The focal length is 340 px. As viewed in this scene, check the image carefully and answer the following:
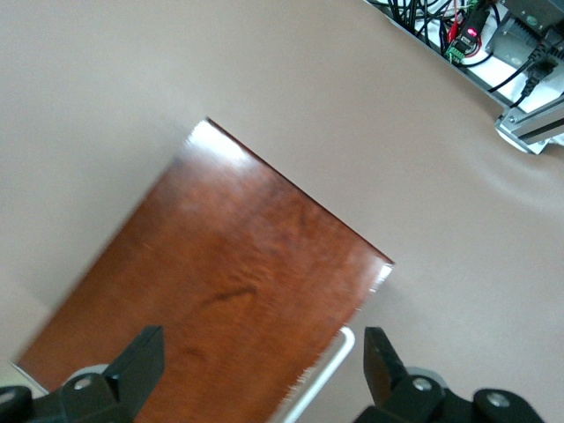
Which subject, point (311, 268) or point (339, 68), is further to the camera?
point (339, 68)

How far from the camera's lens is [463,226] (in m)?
0.56

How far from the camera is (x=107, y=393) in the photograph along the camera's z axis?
0.325 ft

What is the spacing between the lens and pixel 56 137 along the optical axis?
0.59m

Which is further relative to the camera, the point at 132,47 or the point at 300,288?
the point at 132,47

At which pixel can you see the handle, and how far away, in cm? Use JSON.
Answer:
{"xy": [322, 374], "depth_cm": 41.5}

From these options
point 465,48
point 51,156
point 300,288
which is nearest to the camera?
point 300,288

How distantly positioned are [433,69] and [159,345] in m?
0.61

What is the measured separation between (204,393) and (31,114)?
565 mm

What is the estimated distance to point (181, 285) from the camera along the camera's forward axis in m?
0.36

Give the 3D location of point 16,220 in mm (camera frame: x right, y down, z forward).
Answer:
(-465, 9, 586)

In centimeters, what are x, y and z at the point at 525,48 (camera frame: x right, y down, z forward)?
(37.4, -25.9, 52.7)

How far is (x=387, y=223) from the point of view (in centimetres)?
56.6

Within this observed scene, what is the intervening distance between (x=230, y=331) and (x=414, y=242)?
35.0 cm

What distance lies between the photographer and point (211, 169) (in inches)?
14.44

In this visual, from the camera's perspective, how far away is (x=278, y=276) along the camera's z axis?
1.179 feet

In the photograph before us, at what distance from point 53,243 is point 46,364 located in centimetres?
28.3

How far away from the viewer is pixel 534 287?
21.83 inches
